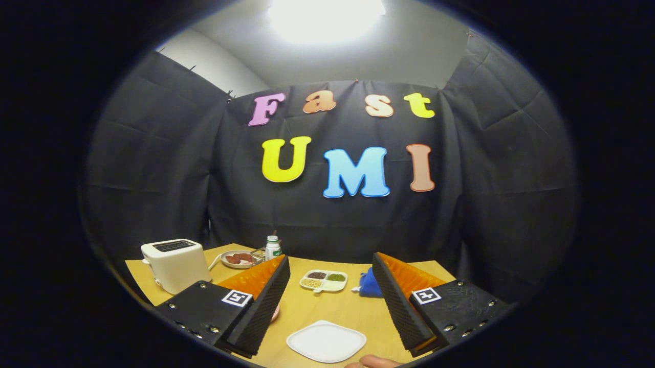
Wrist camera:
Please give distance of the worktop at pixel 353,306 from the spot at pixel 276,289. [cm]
39.9

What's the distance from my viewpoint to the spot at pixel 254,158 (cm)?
92.1

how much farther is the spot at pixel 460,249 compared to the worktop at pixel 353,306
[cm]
31.7

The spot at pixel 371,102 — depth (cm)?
84.0

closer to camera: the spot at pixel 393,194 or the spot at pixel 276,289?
spot at pixel 276,289

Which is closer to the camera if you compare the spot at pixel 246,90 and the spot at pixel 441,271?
spot at pixel 441,271

